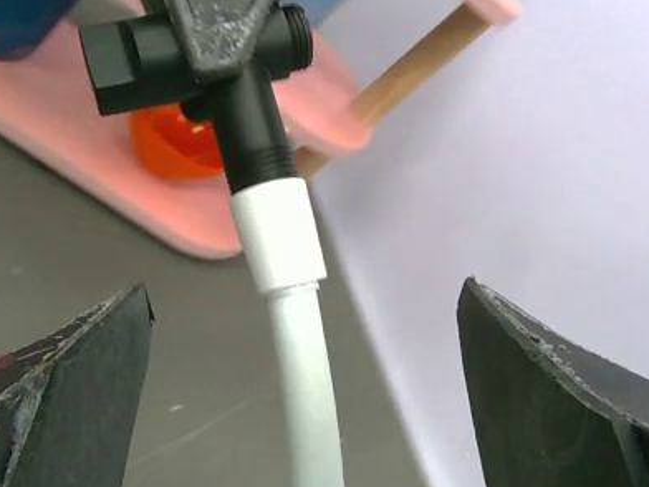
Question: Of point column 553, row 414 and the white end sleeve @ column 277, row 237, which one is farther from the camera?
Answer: white end sleeve @ column 277, row 237

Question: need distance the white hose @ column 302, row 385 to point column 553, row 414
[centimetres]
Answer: 9.1

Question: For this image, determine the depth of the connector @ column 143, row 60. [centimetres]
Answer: 17.2

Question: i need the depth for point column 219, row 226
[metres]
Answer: 0.638

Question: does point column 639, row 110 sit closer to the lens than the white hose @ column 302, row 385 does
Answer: No.

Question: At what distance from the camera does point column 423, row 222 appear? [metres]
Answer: 0.793

